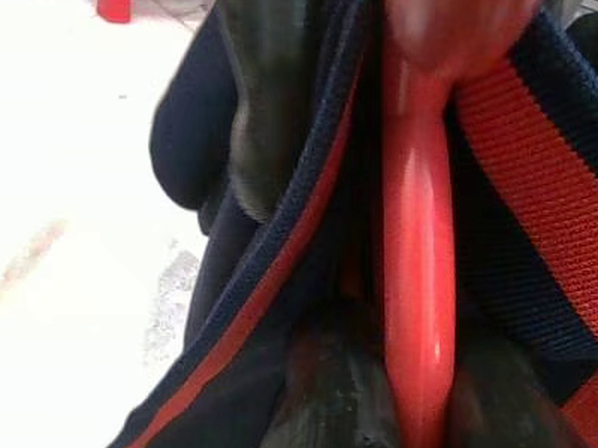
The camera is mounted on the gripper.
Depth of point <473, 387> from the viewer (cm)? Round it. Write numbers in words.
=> seven centimetres
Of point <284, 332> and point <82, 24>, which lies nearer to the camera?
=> point <284, 332>
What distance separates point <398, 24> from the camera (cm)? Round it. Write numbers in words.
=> six centimetres
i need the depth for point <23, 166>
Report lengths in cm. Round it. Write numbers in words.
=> ninety-three centimetres
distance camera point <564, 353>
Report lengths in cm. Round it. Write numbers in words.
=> eight centimetres
